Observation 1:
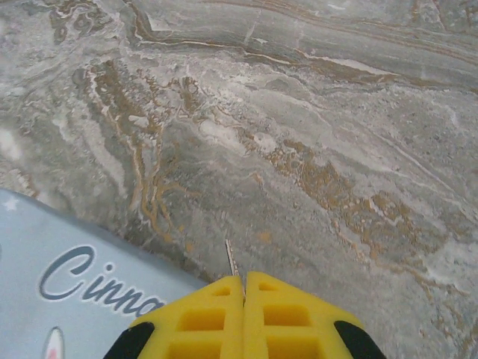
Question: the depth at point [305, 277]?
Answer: 7.0 inches

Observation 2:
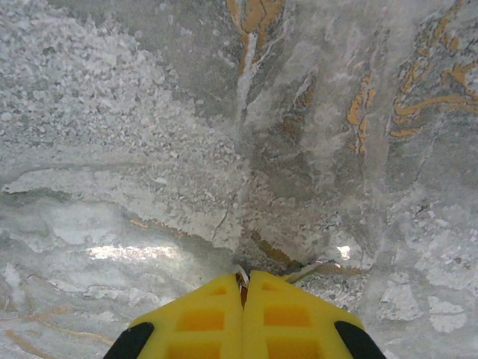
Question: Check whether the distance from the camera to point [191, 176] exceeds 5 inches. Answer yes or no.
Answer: no

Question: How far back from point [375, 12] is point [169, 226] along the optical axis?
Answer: 0.9 inches

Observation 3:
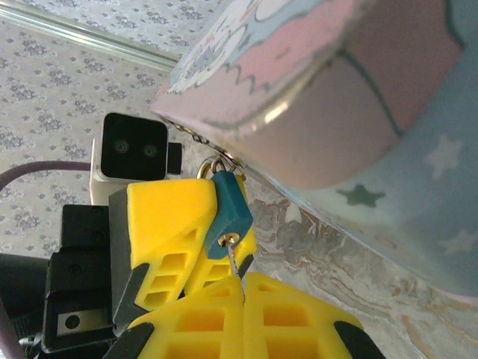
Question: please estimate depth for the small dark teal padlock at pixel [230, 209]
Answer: 4.0 inches

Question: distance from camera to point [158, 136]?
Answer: 7.6 inches

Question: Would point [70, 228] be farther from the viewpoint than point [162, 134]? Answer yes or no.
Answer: no

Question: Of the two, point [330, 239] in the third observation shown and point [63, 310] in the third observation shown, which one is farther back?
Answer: point [330, 239] in the third observation shown

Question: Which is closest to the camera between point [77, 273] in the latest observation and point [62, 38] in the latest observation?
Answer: point [77, 273] in the latest observation

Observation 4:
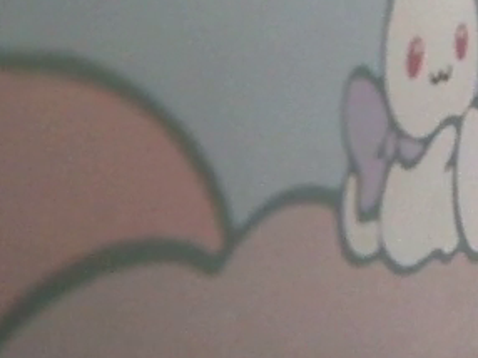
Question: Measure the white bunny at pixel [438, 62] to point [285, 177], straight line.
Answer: 0.8 inches

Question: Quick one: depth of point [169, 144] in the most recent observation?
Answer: 1.8 inches

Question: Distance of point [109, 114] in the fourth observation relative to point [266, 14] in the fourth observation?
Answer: 0.5 inches

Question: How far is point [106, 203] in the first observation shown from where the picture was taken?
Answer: 7.7 inches

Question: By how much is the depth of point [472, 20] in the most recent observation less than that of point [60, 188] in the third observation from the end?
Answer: 1.2 inches

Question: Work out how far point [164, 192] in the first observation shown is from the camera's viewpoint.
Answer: 7.7 inches

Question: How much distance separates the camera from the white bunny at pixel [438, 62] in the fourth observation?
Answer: 2.3 inches

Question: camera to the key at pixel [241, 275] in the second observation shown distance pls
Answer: 3.6 inches

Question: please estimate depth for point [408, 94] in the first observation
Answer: 8.4 inches

